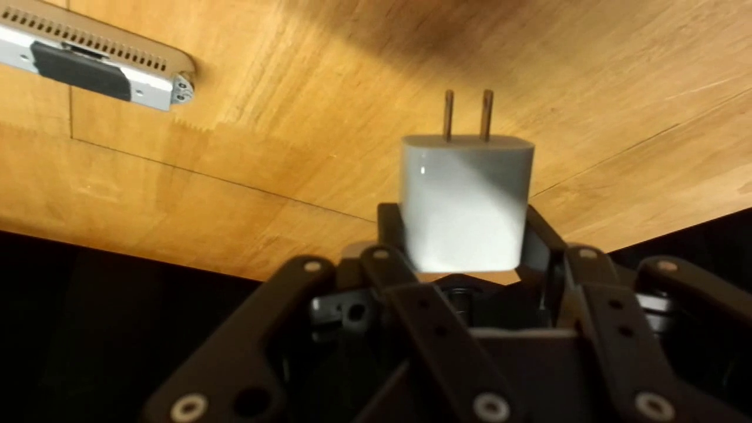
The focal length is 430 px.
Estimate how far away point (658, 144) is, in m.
0.270
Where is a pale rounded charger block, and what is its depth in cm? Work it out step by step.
Location: (466, 174)
Endpoints: (400, 203), (527, 205)
Size in the image = √((527 - 400)² + (205 - 203)²) = 127 px
Actual size ≈ 4.2 cm
Depth = focal length · actual size / size in the image = 430 · 4.2 / 127 = 14.2 cm
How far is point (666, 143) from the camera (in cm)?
27.0
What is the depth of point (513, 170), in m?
0.138
